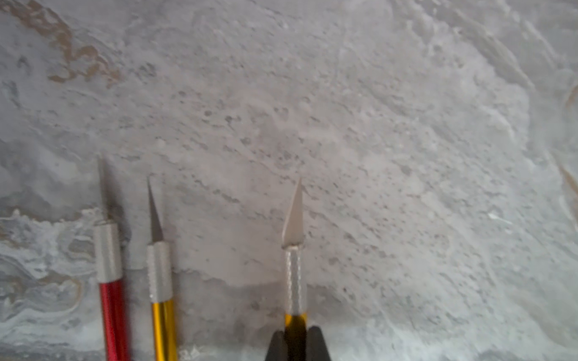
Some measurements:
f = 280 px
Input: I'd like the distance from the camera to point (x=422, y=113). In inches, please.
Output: approx. 4 in
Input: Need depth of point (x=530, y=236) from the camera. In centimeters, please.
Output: approx. 11 cm
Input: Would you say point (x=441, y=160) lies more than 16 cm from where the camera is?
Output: no
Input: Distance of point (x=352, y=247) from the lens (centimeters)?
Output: approx. 11 cm
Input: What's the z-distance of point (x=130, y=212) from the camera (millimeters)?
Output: approx. 111 mm
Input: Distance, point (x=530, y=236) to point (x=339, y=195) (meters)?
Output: approx. 0.08 m
